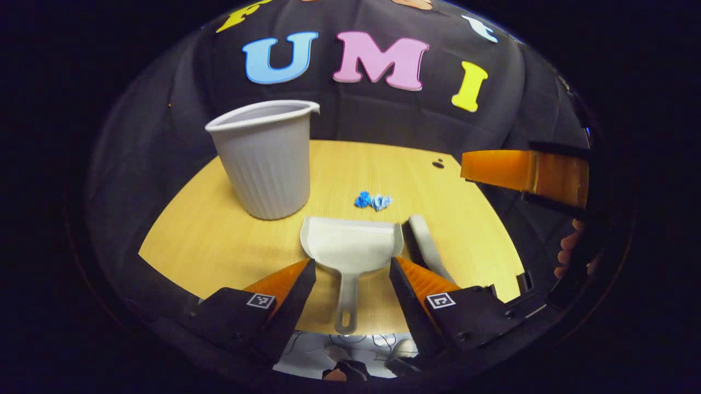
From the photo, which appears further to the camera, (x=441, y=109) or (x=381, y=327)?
(x=441, y=109)

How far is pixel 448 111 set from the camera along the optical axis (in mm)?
543

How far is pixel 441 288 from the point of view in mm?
83

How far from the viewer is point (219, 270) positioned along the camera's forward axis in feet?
0.78

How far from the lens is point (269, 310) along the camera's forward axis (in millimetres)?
62

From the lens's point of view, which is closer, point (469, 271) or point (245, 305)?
point (245, 305)

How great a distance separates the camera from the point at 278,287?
93mm

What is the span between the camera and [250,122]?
177mm

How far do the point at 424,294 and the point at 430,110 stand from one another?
70.8 centimetres

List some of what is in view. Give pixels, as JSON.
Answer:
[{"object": "garbage bin", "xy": [265, 158]}]

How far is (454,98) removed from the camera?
490 mm

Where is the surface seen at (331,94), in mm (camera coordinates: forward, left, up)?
(503, 64, 415)

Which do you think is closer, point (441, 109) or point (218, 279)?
point (218, 279)

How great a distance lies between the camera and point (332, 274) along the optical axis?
26.3 cm

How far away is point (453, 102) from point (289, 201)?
2.342 feet

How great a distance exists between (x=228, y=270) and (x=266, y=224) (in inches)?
5.54

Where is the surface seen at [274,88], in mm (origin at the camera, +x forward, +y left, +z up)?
(454, 268, 448)

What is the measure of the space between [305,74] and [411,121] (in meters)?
0.44
